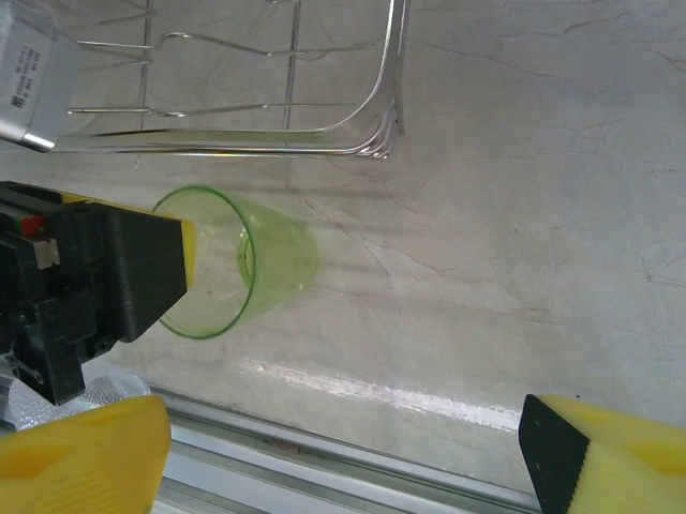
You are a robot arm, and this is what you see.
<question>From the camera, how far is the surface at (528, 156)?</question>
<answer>22.0 cm</answer>
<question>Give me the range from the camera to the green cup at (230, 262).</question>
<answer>28.5 cm</answer>
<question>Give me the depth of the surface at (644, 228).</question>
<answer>20.3 cm</answer>
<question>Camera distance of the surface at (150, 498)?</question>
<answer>8.6 cm</answer>
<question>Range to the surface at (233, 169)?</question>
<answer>28.3 cm</answer>
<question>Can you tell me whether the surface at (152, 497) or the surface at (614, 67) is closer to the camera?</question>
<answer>the surface at (152, 497)</answer>
